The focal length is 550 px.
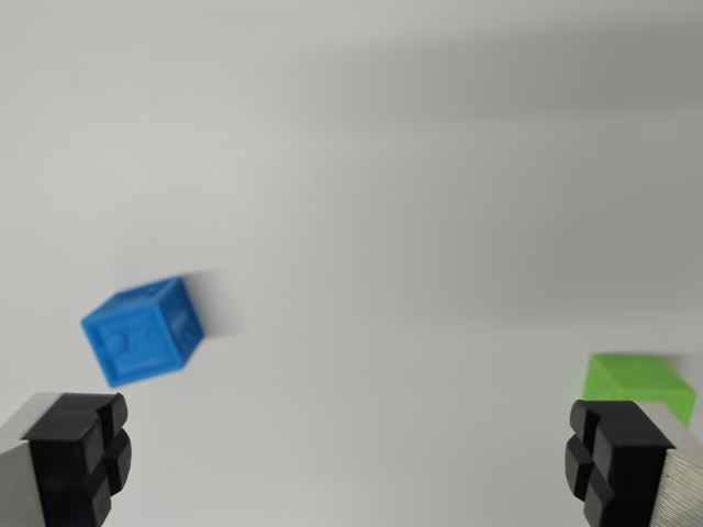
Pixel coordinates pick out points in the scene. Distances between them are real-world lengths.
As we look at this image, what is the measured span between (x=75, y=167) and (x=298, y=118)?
6.38 inches

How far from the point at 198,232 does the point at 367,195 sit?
12.7 centimetres

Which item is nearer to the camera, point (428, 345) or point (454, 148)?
point (454, 148)

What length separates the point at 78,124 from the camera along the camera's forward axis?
38.6 cm

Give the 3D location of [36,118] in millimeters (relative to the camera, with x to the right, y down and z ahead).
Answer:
(-222, -101, 385)

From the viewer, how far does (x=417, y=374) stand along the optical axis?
43.8 cm

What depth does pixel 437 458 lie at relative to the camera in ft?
1.510

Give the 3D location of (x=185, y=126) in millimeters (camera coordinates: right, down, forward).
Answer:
(-121, -96, 386)

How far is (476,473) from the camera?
1.521 feet

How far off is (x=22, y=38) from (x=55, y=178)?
9.3 centimetres

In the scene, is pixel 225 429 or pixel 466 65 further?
pixel 225 429

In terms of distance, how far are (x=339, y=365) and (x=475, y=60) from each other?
0.242 metres

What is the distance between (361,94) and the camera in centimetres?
37.8

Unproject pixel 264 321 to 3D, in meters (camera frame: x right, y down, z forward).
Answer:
(-0.073, 0.043, 0.428)

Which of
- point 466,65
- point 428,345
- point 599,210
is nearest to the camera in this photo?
point 466,65

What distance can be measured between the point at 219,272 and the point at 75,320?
0.119m

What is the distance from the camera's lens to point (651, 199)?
0.395 metres

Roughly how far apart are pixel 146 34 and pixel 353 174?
163 millimetres

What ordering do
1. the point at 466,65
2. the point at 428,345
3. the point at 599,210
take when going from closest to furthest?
the point at 466,65
the point at 599,210
the point at 428,345

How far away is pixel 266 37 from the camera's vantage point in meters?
0.368

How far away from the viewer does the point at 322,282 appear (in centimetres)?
41.8

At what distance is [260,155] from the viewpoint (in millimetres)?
391

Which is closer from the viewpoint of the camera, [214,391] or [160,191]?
[160,191]
